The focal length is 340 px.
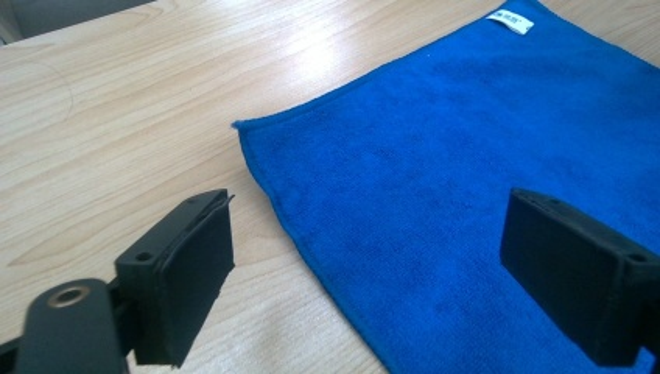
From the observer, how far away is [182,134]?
0.669 ft

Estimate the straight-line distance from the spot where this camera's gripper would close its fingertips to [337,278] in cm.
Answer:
5.9

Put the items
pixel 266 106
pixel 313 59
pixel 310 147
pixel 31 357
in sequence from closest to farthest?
pixel 31 357
pixel 310 147
pixel 266 106
pixel 313 59

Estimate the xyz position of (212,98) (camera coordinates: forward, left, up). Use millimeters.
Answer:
(221, 77, 57)

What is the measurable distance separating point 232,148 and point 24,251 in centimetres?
11.1

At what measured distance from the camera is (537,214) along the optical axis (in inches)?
3.33

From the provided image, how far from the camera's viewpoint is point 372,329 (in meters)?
0.147

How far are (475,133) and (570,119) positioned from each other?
69 mm

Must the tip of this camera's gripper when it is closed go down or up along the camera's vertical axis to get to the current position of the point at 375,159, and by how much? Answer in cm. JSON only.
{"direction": "up", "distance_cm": 2.2}

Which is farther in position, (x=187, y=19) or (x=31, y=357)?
(x=187, y=19)

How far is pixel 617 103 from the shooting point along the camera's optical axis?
0.232 m

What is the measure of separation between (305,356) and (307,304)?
0.069 feet

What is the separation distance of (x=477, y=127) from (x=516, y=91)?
0.051 m

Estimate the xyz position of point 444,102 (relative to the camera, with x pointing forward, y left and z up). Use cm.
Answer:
(22.6, -7.7, 5.6)

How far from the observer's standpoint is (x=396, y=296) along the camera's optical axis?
0.155 meters

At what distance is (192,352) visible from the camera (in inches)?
5.51

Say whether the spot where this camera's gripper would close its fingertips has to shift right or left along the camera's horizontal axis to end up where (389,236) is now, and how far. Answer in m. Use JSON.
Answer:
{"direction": "right", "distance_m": 0.020}

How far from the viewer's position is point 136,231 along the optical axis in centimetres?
16.8

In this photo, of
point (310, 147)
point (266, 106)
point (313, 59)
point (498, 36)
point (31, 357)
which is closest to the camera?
point (31, 357)

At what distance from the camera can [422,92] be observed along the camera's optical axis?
0.230 meters

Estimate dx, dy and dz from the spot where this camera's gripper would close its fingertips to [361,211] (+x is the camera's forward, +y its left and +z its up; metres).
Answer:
(0.066, -0.007, -0.006)

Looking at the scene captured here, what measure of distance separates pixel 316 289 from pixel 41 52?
261 millimetres

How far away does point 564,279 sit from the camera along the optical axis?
7.7cm

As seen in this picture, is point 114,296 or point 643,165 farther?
point 643,165

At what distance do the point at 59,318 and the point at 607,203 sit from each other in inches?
9.40

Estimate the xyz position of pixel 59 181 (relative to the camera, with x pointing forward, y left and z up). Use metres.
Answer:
(0.182, 0.147, 0.003)

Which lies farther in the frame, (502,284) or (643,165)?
(643,165)
